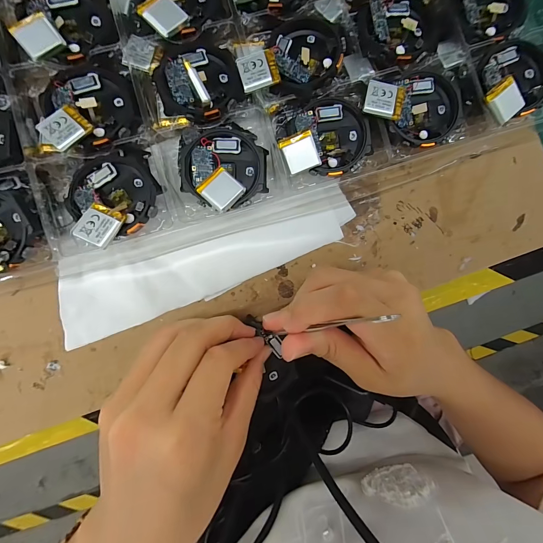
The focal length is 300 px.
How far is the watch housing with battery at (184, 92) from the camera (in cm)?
18.2
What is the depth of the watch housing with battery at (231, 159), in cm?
18.6
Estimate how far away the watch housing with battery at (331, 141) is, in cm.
19.0
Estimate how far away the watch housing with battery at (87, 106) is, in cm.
18.3
